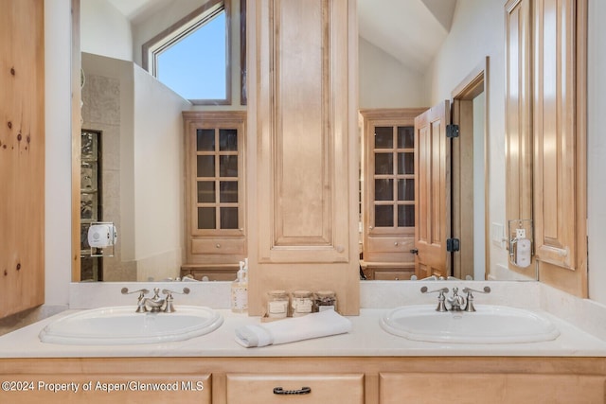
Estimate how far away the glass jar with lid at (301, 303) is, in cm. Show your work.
Endpoints: (301, 290), (301, 315)
Actual size ≈ 9.7 cm
Apparent size = 315 − 290 = 25 px
Focal length ≈ 430 px
Distance = focal length × actual size / apparent size = 430 × 9.7 / 25 = 166.8 cm
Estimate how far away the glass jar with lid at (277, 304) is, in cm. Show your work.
Endpoints: (277, 290), (277, 318)
Actual size ≈ 11.1 cm
Apparent size = 318 − 290 = 28 px
Distance = focal length × actual size / apparent size = 430 × 11.1 / 28 = 170.5 cm
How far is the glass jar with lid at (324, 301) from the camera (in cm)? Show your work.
Endpoints: (314, 301), (337, 301)
Actual size ≈ 9.0 cm
Apparent size = 337 − 314 = 23 px
Distance = focal length × actual size / apparent size = 430 × 9.0 / 23 = 168.3 cm
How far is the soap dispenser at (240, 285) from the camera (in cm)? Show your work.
Endpoints: (240, 261), (240, 313)
Actual size ≈ 21.9 cm
Apparent size = 313 − 261 = 52 px
Distance = focal length × actual size / apparent size = 430 × 21.9 / 52 = 181.1 cm
